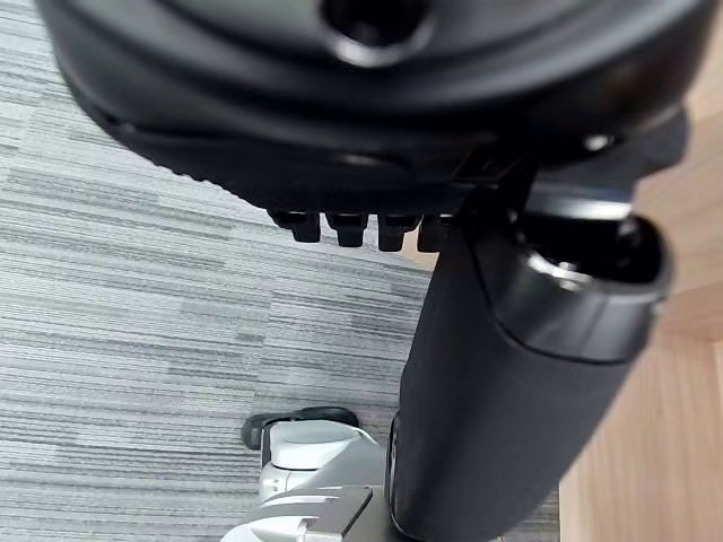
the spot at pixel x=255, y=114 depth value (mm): 41
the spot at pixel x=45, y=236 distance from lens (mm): 553
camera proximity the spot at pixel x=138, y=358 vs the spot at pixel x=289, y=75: spot at pixel x=289, y=75
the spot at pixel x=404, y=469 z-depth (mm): 75
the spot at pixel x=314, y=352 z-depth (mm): 610
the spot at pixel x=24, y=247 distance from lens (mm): 541
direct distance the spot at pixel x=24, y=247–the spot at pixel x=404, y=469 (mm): 752
